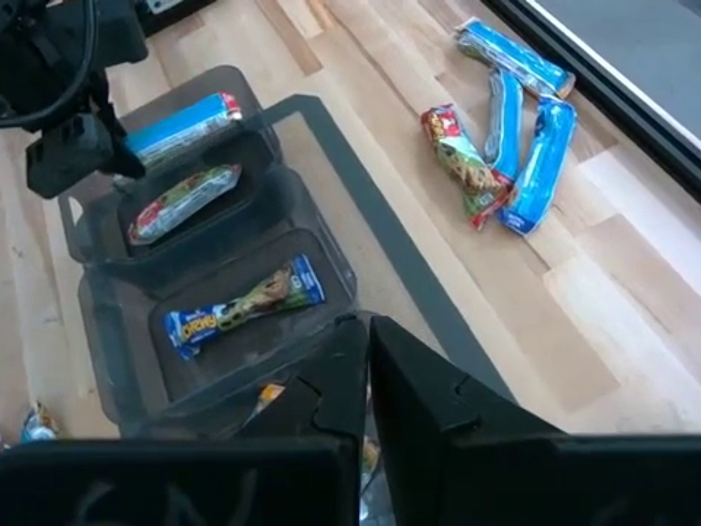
> What is the depth value of the spot at x=174, y=290?
(A) 0.223m
(B) 0.433m
(C) 0.839m
(D) 0.115m
B
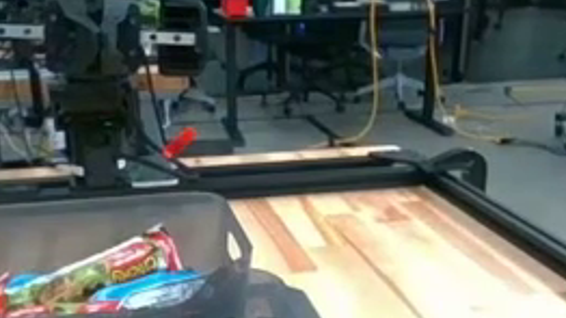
> What is the depth value of the spot at x=515, y=195?
(A) 2.096m
(B) 3.575m
(C) 6.096m
B
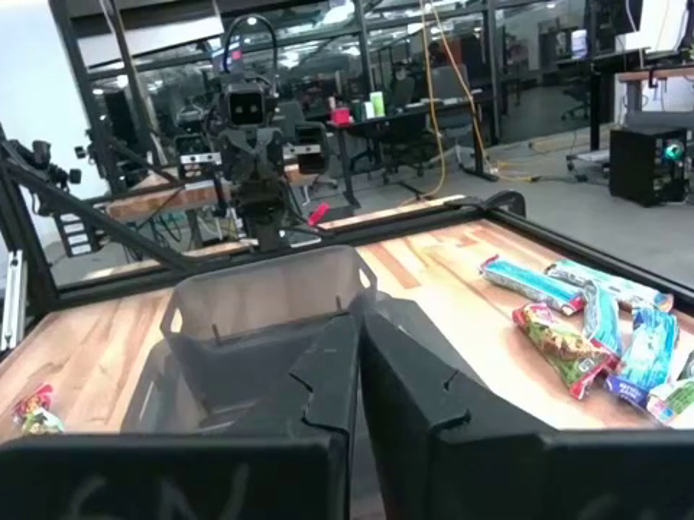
> What is the depth value of the spot at x=103, y=207?
(A) 1.709m
(B) 0.922m
(C) 3.169m
A
